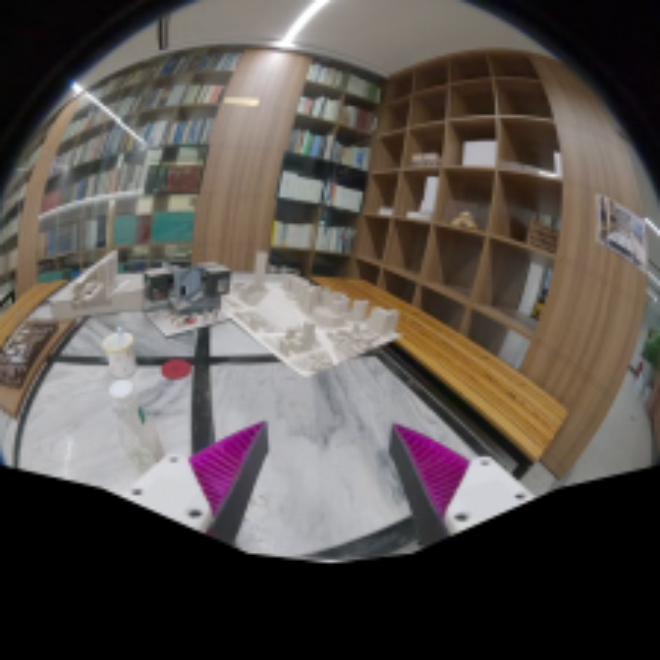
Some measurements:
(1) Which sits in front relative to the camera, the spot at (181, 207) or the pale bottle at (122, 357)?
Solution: the pale bottle at (122, 357)
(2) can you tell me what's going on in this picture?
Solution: a gripper with two magenta-ribbed fingers is over a marble-look table holding white architectural-style models and a few containers, in a room lined with bookshelves.
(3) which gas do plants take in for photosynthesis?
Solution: carbon dioxide
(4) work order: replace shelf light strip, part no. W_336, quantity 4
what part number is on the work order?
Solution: W_336
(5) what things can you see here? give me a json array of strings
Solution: ["marble-look table", "white architectural-style model", "dark grey model", "clear bottle with white cap", "white cup-like container", "red round disc", "wooden bench", "bookshelves with books", "wooden cubby shelves", "poster on wooden panel", "gripper fingers"]
